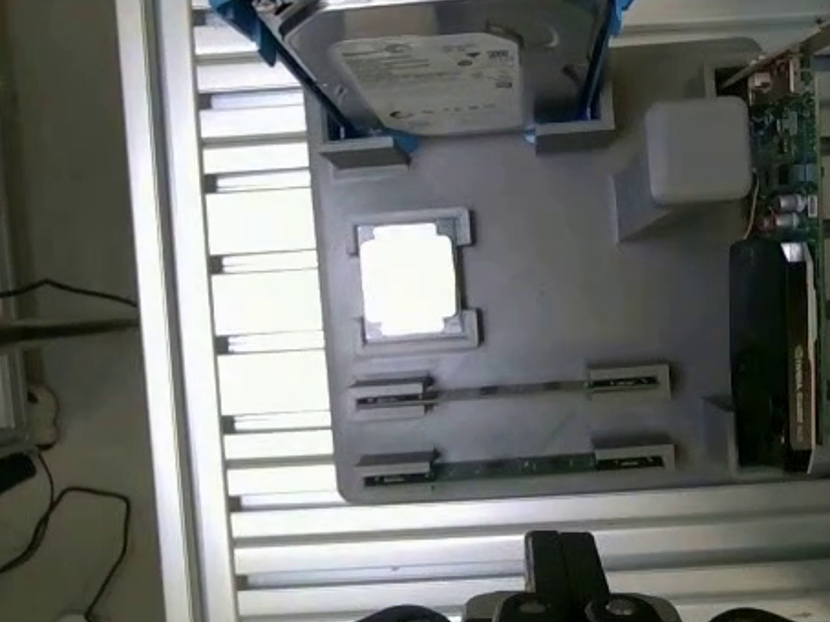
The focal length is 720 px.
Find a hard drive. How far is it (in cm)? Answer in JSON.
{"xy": [436, 63], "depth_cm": 24.0}
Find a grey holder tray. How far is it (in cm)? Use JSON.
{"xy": [525, 238], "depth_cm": 34.0}
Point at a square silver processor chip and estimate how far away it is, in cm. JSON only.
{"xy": [412, 277], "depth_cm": 33.0}
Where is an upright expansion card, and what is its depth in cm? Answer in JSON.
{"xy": [779, 310], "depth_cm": 27.1}
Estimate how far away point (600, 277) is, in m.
0.340
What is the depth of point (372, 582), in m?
0.364
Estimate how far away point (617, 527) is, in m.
0.357
